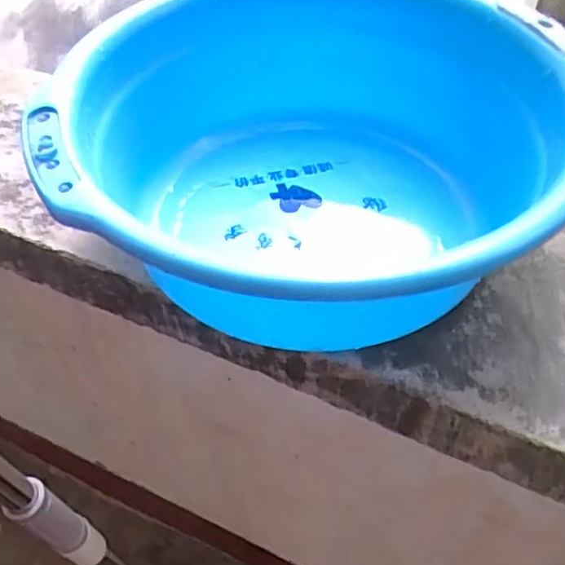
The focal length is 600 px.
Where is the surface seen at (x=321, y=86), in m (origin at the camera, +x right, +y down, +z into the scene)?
(0.031, -0.157, 0.503)

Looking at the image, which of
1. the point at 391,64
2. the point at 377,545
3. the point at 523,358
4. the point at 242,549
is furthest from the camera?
the point at 242,549

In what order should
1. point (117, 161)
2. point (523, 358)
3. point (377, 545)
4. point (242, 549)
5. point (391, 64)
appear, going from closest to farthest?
point (523, 358) → point (117, 161) → point (391, 64) → point (377, 545) → point (242, 549)

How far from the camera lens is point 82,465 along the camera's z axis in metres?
1.133

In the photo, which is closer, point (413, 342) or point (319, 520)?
point (413, 342)

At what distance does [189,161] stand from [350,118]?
14.0cm

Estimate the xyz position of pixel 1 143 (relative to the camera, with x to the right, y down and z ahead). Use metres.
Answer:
(-0.247, -0.122, 0.530)

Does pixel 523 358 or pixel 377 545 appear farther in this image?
pixel 377 545

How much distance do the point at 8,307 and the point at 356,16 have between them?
20.51 inches

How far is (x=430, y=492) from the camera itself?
0.550 meters

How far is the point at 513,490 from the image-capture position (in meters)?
0.496

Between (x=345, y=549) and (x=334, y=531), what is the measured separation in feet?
0.155

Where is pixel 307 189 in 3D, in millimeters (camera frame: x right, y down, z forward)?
(20, -73, 488)

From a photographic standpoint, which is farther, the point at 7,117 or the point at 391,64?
the point at 7,117

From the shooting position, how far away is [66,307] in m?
0.648

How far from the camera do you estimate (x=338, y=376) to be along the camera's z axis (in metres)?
0.393

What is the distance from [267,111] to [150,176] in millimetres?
112

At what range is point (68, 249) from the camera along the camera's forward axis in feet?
1.471

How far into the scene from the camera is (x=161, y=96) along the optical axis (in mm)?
465

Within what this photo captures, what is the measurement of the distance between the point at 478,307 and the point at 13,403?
0.853 metres

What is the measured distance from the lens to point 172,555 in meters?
1.118

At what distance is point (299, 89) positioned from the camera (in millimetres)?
499

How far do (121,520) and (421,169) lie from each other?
948 millimetres
